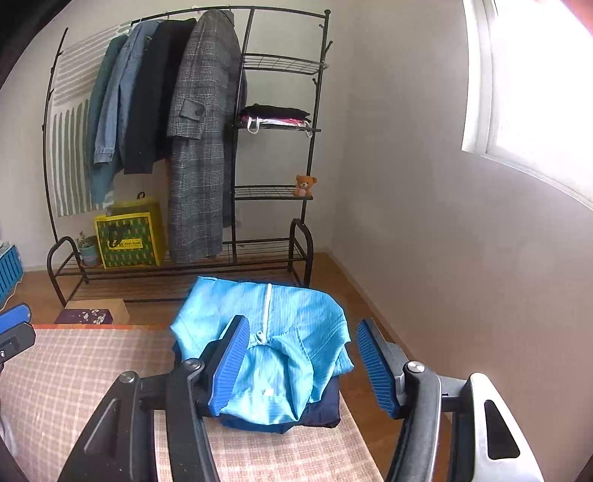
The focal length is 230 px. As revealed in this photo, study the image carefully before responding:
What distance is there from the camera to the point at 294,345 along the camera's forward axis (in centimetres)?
37.4

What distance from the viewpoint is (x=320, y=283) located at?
141.1 centimetres

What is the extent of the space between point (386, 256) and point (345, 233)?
43.9 centimetres

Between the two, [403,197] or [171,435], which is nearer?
[171,435]

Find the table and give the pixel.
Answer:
(91, 374)

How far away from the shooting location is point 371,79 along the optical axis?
1.088m

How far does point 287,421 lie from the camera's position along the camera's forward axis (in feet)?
0.876

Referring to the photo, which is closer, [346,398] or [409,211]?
[346,398]

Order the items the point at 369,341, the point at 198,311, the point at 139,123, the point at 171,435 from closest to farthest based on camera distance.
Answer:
the point at 171,435 → the point at 369,341 → the point at 198,311 → the point at 139,123

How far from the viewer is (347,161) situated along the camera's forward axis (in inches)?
56.36

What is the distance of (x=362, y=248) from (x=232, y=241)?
2.406 ft

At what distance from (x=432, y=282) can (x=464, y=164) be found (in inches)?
18.83

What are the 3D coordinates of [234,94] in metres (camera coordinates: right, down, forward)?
(-0.265, -0.634, 0.835)

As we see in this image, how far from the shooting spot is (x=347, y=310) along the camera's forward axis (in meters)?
1.213

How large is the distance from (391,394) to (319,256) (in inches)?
65.13

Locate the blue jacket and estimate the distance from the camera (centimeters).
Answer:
(261,337), 39.1 centimeters

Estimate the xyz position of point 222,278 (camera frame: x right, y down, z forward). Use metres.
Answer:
(-0.436, 0.214, 1.301)

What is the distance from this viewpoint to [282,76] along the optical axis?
1.145 metres

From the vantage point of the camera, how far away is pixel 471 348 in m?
0.579
